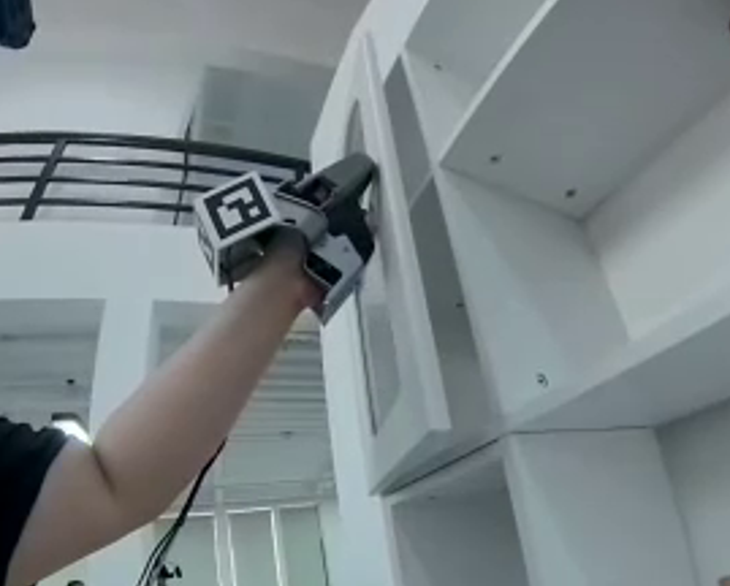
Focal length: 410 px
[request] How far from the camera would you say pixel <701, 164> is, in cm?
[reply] about 38.2 cm
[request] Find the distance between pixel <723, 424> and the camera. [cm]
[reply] about 29.6 cm
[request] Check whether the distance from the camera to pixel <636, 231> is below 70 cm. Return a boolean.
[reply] true
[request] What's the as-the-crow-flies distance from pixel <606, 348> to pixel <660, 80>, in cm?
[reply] about 30.1 cm
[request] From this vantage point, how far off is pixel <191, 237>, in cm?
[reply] about 210.7 cm
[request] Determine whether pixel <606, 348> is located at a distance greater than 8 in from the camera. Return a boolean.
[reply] true
